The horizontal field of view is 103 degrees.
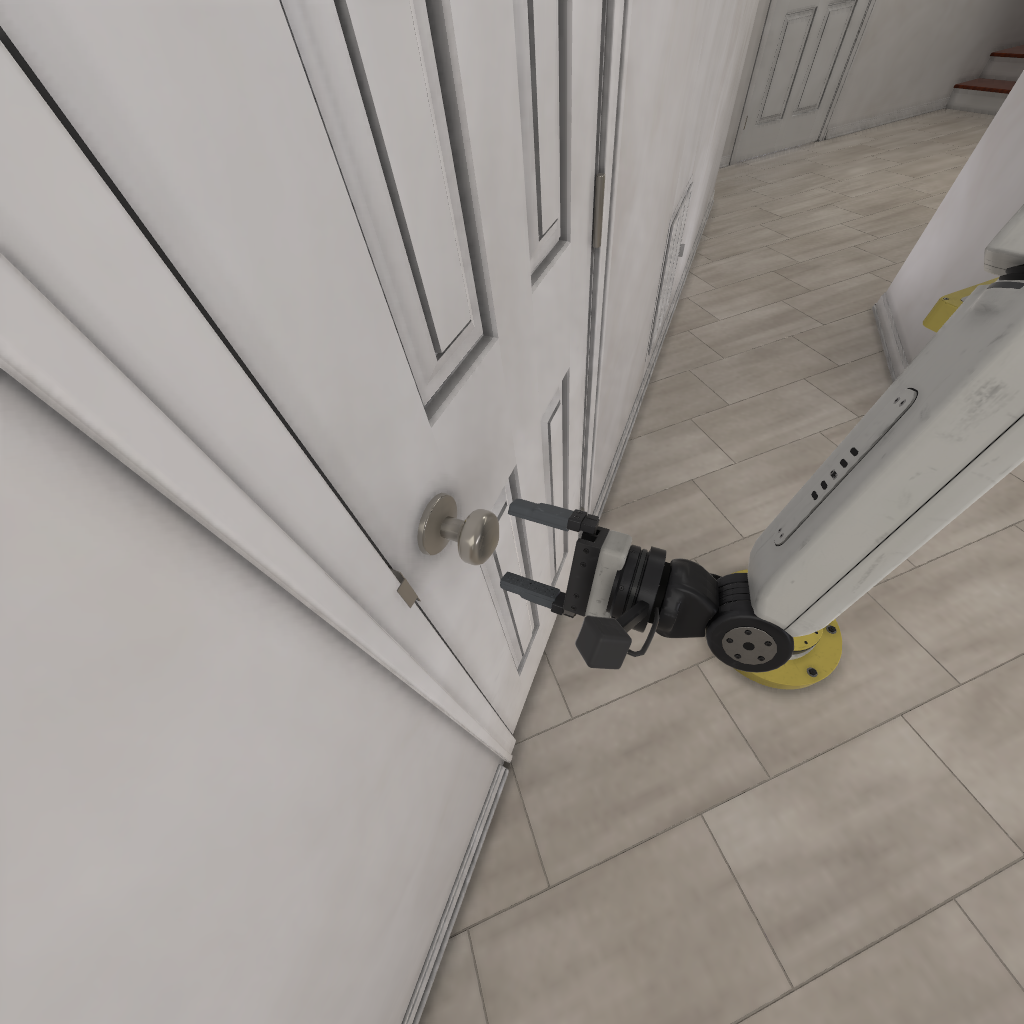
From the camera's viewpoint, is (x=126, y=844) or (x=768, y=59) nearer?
(x=126, y=844)

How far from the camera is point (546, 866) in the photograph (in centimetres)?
96.5

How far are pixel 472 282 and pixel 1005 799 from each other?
1.61 meters

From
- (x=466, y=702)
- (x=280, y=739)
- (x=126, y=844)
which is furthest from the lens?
(x=466, y=702)

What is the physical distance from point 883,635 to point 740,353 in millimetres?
1462

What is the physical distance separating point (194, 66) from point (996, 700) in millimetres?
1802

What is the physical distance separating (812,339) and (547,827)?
2455 mm

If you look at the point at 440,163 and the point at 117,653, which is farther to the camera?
the point at 440,163

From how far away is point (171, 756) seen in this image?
0.663 feet

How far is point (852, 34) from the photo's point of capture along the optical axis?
10.808 ft

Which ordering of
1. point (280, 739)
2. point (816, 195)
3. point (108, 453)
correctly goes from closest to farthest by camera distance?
1. point (108, 453)
2. point (280, 739)
3. point (816, 195)

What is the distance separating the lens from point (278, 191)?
18.1cm

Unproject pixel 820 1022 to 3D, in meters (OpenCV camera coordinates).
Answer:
(0.605, 1.002, 0.786)

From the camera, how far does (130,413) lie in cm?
13.8

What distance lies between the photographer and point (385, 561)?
1.114 feet

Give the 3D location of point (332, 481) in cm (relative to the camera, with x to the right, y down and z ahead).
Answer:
(-11.5, -2.0, 25.7)

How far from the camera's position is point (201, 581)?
0.19 metres

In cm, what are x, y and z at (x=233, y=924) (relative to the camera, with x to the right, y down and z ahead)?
(-19.2, 28.4, 27.5)

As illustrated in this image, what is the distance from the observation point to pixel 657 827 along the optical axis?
3.235 ft

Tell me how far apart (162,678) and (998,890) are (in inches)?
61.90

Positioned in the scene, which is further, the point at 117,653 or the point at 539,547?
the point at 539,547

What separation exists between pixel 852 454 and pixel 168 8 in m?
0.36

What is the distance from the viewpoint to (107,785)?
17.8 cm
